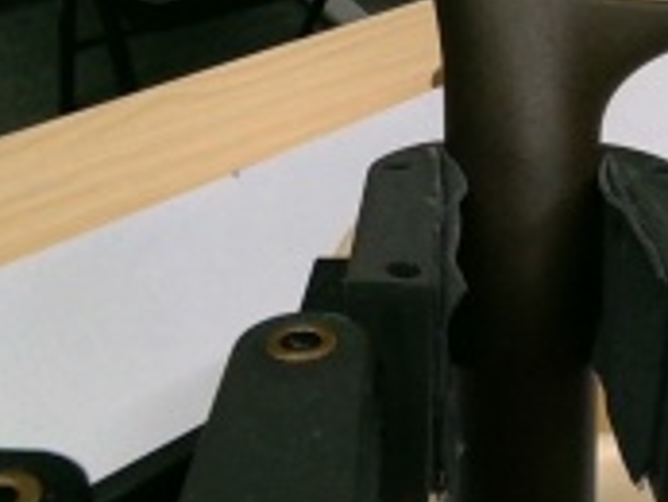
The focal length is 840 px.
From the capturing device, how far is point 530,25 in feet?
0.318

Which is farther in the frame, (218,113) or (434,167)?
(218,113)

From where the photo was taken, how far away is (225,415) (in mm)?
66

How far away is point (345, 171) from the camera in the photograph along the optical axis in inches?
13.37

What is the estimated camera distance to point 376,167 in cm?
10.2

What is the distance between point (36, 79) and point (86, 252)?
1.258m

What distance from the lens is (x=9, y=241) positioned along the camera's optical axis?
1.131 ft

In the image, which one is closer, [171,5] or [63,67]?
[171,5]

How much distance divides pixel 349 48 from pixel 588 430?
36.3 cm

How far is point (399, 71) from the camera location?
421 mm

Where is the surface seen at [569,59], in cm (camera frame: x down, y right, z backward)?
(-2.3, 2.8, -9.7)

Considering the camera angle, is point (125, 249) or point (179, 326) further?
point (125, 249)

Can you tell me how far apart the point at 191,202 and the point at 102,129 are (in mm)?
86

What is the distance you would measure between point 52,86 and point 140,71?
0.142 metres

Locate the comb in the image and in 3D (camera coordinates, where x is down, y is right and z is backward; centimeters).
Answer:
[527,140], at (-1.3, 2.3, -9.8)

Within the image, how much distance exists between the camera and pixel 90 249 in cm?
31.6

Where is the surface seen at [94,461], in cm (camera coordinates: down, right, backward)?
(6.0, -6.7, -25.6)

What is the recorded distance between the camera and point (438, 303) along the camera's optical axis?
0.256ft
